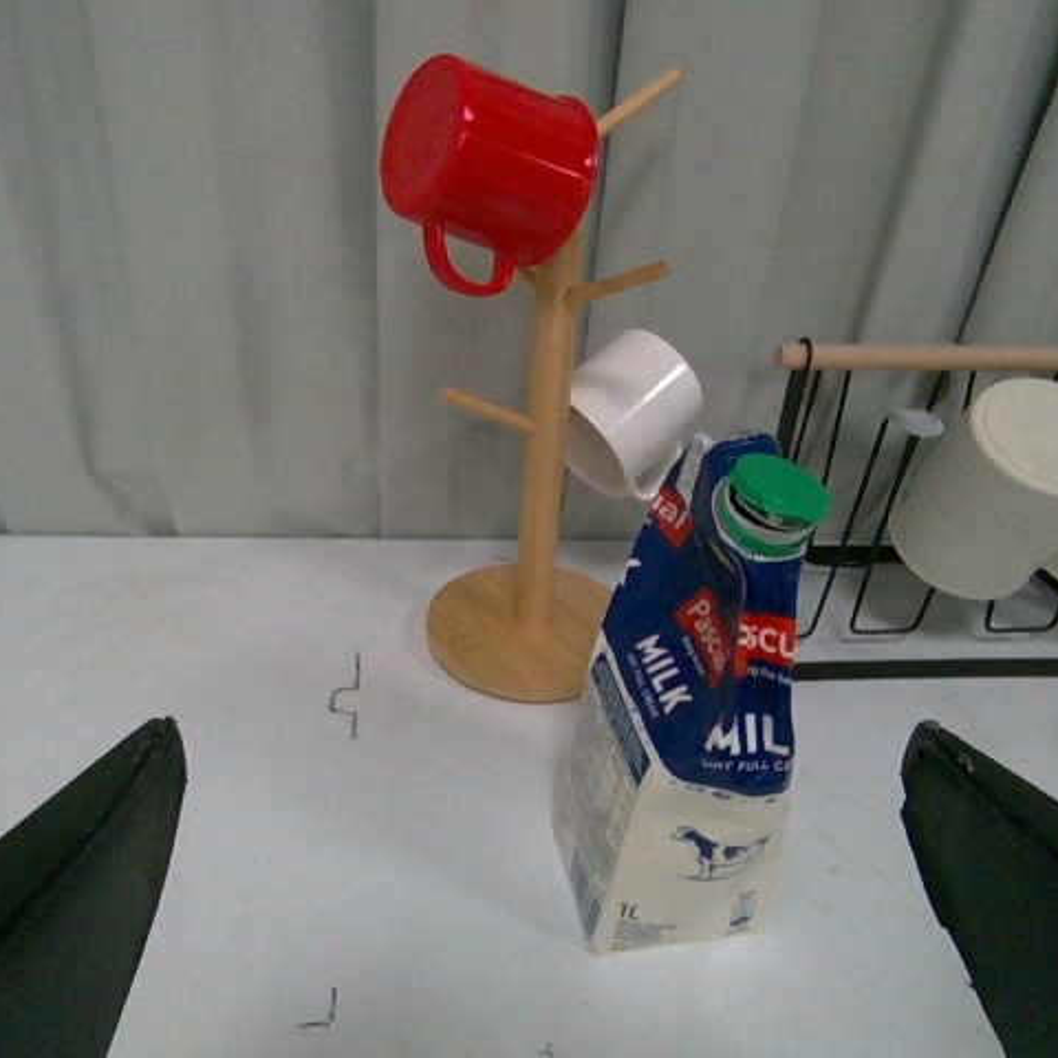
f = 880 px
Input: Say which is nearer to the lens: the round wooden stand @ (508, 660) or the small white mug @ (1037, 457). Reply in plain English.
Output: Of the small white mug @ (1037, 457) and the round wooden stand @ (508, 660), the one nearer the lens is the small white mug.
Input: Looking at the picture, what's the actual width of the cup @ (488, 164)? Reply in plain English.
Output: The span of the cup @ (488, 164) from edge to edge is 9.2 centimeters.
